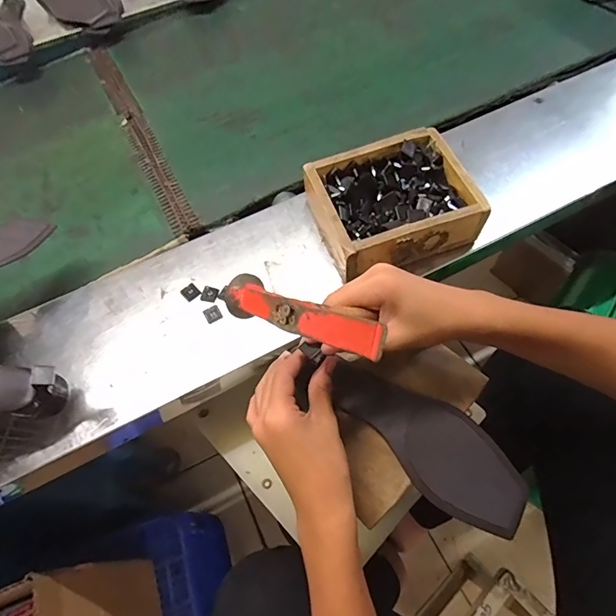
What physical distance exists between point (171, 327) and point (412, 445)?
0.985ft

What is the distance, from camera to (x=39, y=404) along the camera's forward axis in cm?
41.0

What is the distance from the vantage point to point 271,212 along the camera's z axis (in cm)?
57.1

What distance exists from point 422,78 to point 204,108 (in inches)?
15.16

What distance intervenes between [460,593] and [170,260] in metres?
1.033

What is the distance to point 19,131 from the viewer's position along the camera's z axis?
2.437ft

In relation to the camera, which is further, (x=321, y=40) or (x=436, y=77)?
(x=321, y=40)

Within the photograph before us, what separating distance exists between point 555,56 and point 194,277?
71.9cm

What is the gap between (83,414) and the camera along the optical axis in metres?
0.445

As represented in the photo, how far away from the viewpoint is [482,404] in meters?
0.539

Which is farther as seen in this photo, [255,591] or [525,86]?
[525,86]

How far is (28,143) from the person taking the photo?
724mm

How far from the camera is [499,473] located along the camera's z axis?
0.370m

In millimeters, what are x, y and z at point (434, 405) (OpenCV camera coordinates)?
(121, 94, 395)

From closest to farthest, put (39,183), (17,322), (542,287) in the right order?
1. (17,322)
2. (39,183)
3. (542,287)

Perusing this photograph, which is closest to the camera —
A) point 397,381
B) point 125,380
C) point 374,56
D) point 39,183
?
point 397,381

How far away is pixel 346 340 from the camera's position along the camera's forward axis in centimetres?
26.3

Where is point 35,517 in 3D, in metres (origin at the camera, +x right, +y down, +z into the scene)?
(-0.527, 0.405, 0.789)

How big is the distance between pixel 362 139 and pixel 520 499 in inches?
20.57

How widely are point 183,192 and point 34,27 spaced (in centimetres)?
66.3

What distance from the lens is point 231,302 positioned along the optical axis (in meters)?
0.341

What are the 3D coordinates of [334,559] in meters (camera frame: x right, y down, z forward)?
(0.020, 0.188, 0.305)

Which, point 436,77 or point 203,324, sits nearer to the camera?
point 203,324
